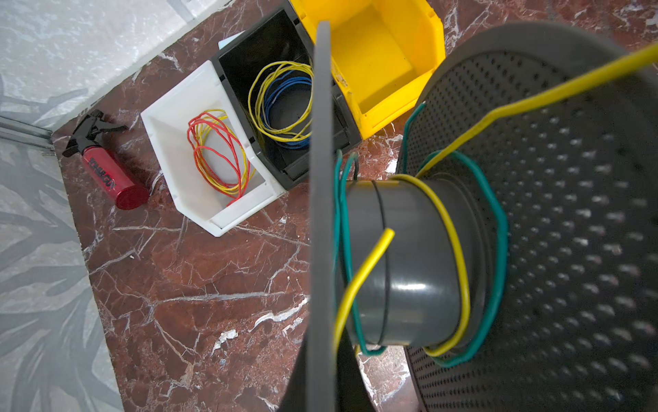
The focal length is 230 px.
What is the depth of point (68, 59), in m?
0.40
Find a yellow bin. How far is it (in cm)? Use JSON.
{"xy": [377, 64], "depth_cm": 33.2}
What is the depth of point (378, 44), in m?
0.33
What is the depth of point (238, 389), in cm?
34.1
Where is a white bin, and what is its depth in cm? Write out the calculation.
Location: (167, 121)
Opposite edges: (164, 177), (244, 131)
Apparent span = √((244 - 164)² + (177 - 131)²) = 92 px
Real span ≈ 12.1 cm
Depth = focal length × real span / apparent span = 230 × 12.1 / 92 = 30.2 cm
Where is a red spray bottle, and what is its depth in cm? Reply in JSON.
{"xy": [110, 174], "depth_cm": 36.3}
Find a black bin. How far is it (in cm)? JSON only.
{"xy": [249, 46], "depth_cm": 30.4}
